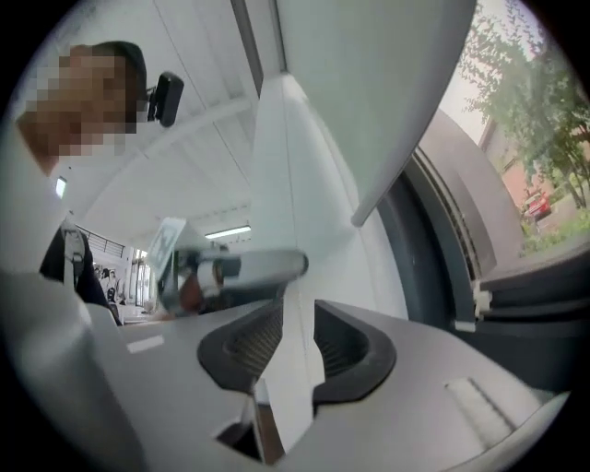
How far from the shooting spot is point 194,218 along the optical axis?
9.816ft

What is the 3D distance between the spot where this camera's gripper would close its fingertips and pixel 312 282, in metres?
0.100

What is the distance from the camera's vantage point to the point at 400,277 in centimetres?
18.0

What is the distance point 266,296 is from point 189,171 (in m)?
2.581

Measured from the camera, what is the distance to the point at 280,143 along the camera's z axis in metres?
0.318

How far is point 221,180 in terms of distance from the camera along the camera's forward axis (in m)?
2.137

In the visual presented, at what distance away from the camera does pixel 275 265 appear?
4.61 inches

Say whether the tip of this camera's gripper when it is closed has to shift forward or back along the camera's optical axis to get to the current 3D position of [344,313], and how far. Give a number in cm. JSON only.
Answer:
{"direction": "back", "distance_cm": 2.8}

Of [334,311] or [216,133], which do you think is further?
[216,133]

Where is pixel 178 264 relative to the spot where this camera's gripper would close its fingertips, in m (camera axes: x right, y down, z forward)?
(-0.107, -0.023, 0.002)

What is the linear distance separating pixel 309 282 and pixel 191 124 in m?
1.938

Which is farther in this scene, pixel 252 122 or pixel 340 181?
pixel 252 122

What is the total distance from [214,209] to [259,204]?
10.517 ft

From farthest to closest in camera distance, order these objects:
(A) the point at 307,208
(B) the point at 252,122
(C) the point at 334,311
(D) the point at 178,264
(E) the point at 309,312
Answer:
1. (B) the point at 252,122
2. (A) the point at 307,208
3. (E) the point at 309,312
4. (D) the point at 178,264
5. (C) the point at 334,311

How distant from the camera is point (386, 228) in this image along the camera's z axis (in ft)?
0.682

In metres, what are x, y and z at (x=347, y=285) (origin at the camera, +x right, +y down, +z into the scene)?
(0.075, 0.077, 0.192)

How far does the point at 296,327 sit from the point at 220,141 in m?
2.125

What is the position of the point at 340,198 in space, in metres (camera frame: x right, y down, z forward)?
(0.080, -0.063, 0.242)

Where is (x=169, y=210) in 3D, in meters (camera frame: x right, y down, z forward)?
(-2.925, -0.527, 2.515)

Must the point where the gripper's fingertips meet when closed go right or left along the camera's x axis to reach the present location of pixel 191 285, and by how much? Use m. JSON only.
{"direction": "left", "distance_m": 0.094}

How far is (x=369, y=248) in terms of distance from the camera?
204 mm

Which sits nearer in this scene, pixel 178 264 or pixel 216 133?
pixel 178 264

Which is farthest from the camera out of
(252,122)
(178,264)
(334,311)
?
(252,122)

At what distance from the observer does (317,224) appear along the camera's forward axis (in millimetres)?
231

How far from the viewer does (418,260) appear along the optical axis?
0.158 metres

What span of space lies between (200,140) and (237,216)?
188.5 centimetres

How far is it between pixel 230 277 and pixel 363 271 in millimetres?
180
